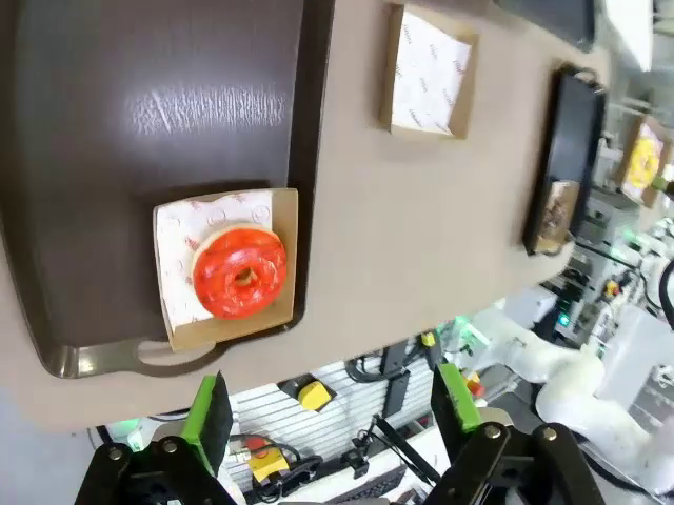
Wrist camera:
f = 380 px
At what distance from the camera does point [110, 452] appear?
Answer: ~80 mm
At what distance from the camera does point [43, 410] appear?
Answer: ~308 mm
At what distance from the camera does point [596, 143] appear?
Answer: ~719 mm
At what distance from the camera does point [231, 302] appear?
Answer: ~345 mm
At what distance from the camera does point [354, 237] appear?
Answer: ~450 mm
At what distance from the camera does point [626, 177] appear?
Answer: ~486 mm
